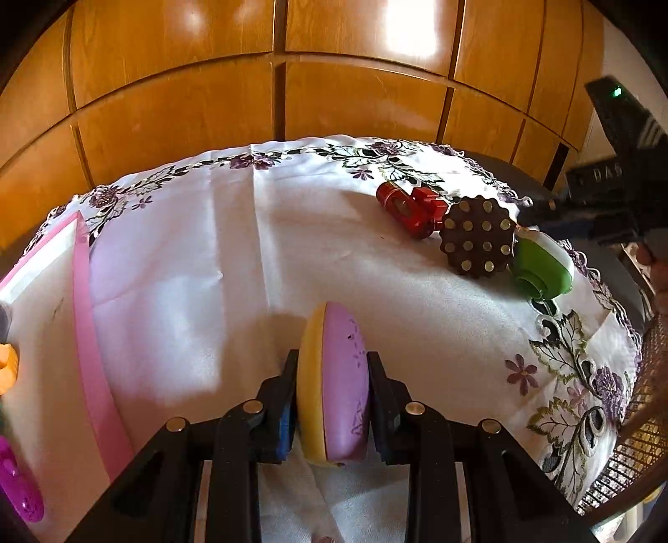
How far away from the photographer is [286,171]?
0.914 feet

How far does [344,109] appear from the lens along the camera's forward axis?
40.4 cm

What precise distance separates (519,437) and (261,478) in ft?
0.437

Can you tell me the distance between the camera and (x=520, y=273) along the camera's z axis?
16.2 centimetres

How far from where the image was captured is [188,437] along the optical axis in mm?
59

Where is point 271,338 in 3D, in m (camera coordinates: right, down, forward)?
(-0.032, 0.025, 0.132)

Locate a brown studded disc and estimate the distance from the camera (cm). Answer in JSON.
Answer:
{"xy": [478, 236], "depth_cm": 15.9}

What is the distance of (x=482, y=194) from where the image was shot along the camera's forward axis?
305 millimetres

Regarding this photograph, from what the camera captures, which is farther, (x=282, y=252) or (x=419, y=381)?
(x=282, y=252)

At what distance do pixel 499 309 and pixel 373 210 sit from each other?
0.144 meters

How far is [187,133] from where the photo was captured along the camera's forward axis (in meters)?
0.330

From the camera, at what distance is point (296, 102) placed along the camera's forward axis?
1.204 ft

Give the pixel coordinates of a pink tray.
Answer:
[90, 333]

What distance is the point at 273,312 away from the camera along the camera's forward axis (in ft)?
0.471

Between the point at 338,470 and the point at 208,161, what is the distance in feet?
1.226

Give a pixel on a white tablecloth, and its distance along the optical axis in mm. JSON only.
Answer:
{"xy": [259, 259], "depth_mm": 171}

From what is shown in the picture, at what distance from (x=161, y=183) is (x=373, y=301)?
298mm

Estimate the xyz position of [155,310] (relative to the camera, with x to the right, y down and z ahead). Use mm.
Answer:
(-110, 11, 132)

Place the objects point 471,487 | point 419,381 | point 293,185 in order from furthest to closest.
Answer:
1. point 293,185
2. point 419,381
3. point 471,487

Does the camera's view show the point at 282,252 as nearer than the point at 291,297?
No
